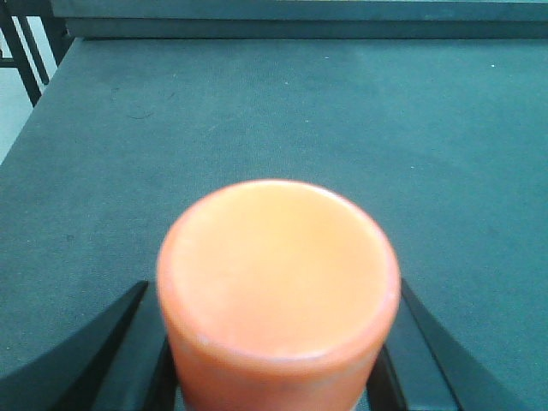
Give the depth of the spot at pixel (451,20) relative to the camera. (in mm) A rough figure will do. roughly 853 mm
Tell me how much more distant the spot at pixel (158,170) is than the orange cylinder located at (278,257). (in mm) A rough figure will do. roughly 484 mm
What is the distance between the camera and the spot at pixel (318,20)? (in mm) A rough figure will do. roughly 828 mm
